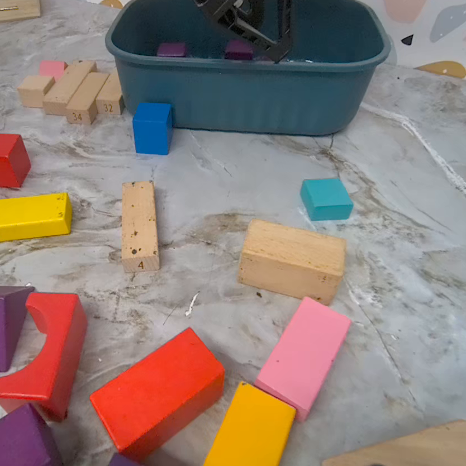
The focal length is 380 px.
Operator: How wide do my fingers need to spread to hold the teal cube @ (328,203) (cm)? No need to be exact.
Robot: ~3 cm
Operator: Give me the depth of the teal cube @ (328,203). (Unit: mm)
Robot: ~271 mm
